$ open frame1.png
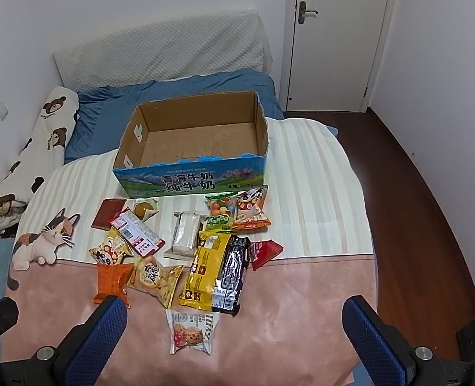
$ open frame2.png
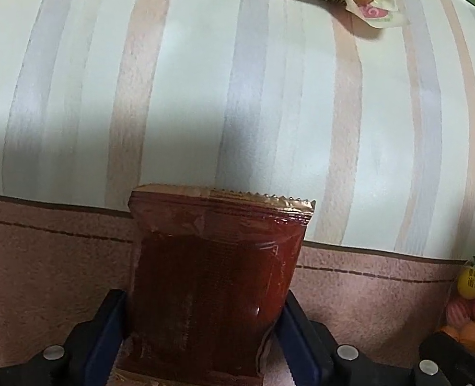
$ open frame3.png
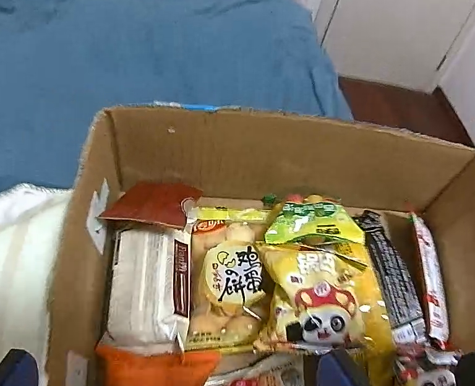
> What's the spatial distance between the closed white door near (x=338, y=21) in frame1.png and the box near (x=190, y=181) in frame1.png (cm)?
Around 175.5 centimeters.
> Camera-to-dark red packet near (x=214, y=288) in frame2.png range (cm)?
The depth is 8.6 centimeters.
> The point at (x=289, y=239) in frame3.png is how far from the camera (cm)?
The depth is 27.2 centimeters.
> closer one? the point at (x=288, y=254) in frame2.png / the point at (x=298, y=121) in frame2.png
The point at (x=288, y=254) in frame2.png, by the look of it.
